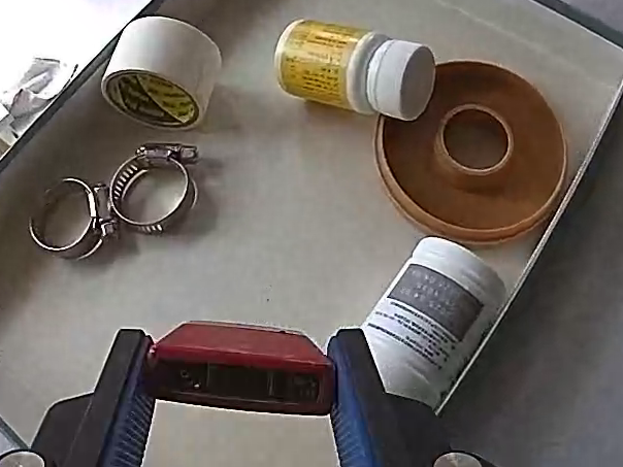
If the picture stays fixed, which way must the frame move to put the tape roll in the centre, left or right?
left
If I flick the tape roll sideways toward whichever left-or-right border of the image is closest, does it go right or left?
left
